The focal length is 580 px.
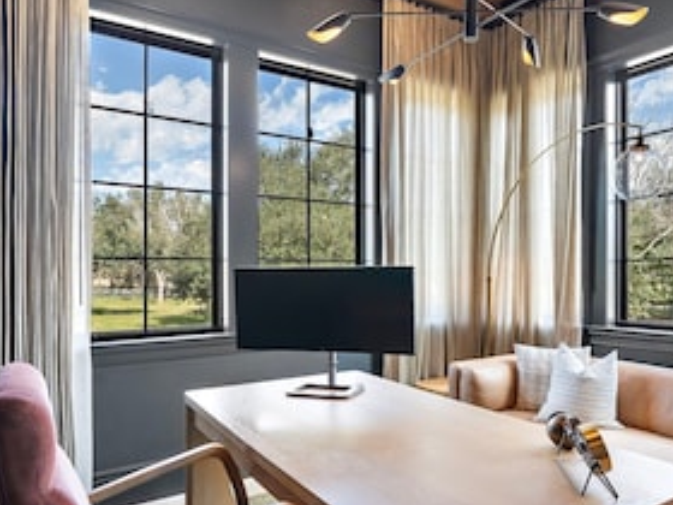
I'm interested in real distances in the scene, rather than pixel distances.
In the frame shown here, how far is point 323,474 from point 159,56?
2731 mm

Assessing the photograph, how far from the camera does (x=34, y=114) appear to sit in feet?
9.19

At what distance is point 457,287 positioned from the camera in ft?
13.0

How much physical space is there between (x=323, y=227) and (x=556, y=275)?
60.4 inches

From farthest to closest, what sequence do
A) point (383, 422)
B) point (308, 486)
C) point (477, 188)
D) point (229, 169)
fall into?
point (477, 188)
point (229, 169)
point (383, 422)
point (308, 486)

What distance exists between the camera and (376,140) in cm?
391

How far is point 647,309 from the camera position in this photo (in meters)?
3.27

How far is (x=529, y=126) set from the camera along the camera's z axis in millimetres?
3780

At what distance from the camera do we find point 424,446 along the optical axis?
1.49 m

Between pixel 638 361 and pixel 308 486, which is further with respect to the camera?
pixel 638 361

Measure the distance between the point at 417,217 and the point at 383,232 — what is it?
0.26m

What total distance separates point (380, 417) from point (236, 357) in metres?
1.74

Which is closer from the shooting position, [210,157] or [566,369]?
[566,369]

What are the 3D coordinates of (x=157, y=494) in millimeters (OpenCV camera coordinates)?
(-901, 1282, 3122)

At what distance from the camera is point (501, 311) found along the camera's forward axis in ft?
12.6

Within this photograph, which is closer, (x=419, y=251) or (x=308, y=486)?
(x=308, y=486)

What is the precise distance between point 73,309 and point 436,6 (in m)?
2.95

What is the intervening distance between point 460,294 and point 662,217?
4.54 ft

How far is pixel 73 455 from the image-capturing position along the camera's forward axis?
279cm

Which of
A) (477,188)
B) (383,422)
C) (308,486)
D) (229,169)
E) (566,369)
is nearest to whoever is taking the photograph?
(308,486)

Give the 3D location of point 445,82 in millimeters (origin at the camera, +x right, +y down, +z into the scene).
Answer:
(799, -1155, 4006)

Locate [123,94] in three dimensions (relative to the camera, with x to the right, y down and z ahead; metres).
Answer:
(-1.06, -0.80, 3.28)

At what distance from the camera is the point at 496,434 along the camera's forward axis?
1.57 meters
